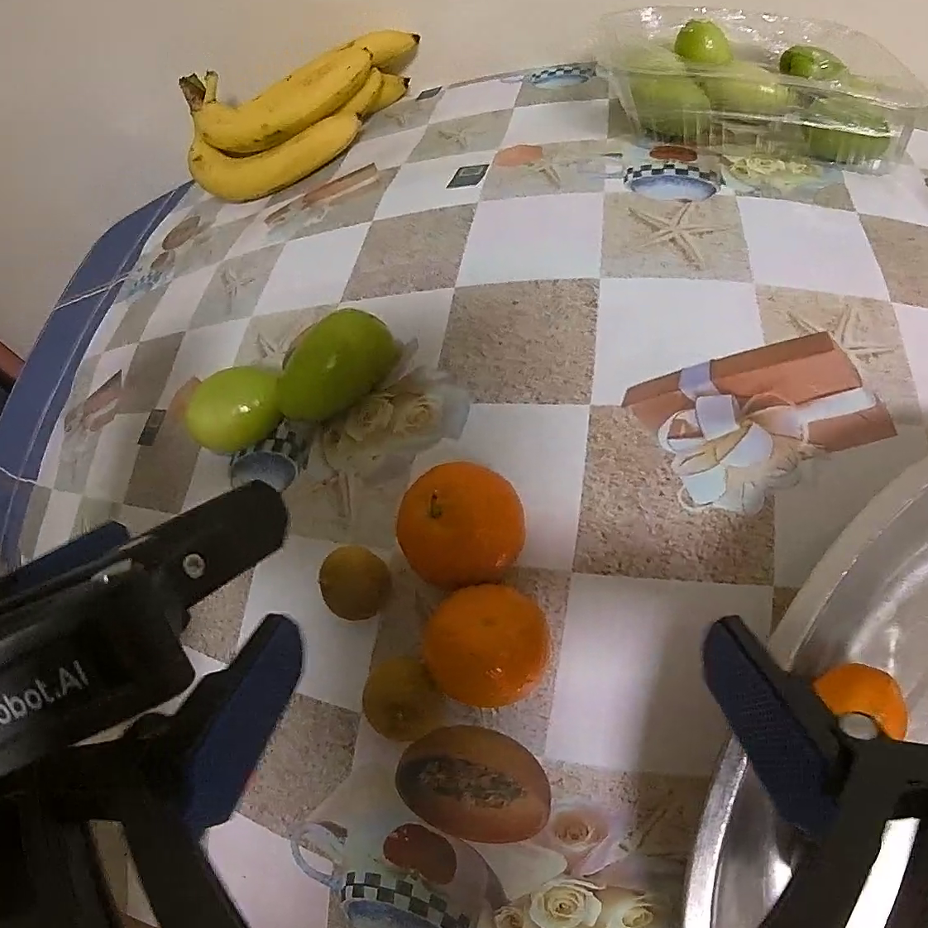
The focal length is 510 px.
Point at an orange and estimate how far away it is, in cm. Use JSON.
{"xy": [485, 639], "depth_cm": 13.0}
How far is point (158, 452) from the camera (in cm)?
24.5
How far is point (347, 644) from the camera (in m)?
0.171
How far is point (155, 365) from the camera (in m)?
0.280
